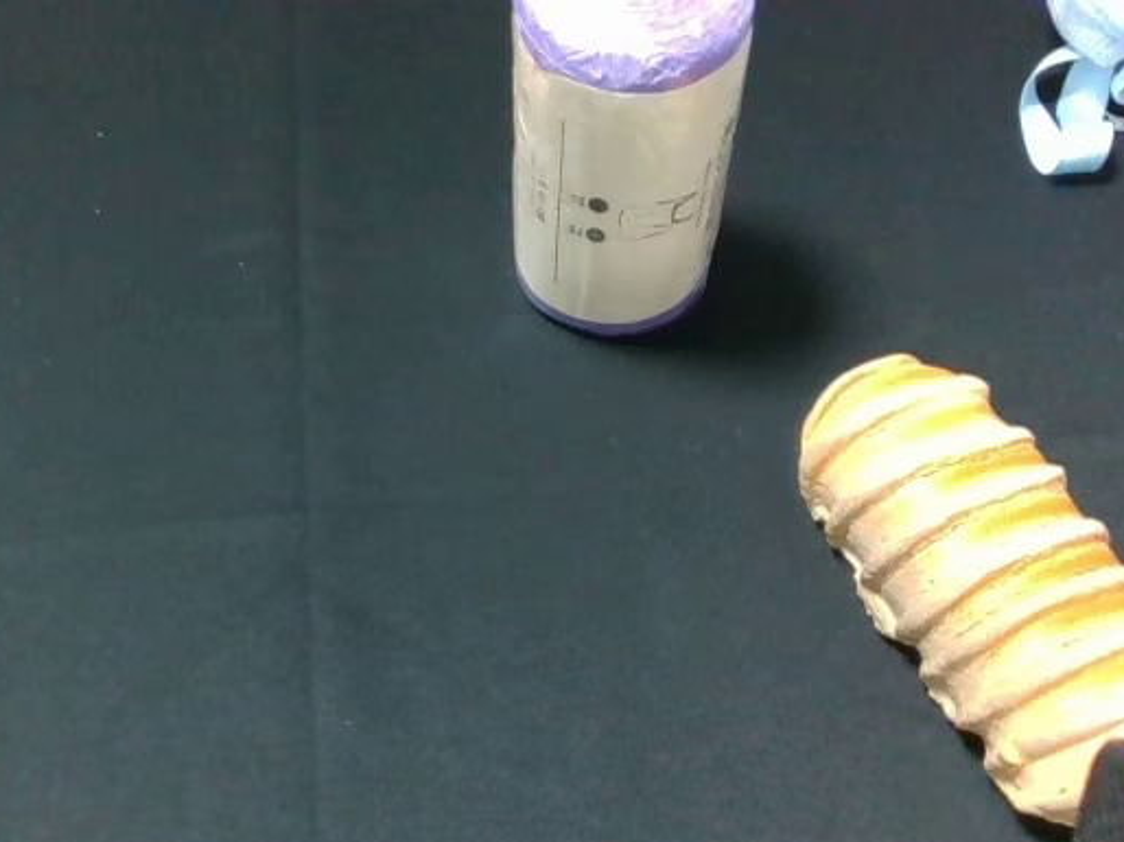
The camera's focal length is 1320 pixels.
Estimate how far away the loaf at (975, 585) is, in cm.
35.2
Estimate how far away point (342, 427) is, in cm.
41.7
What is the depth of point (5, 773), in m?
0.36
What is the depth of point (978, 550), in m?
0.35
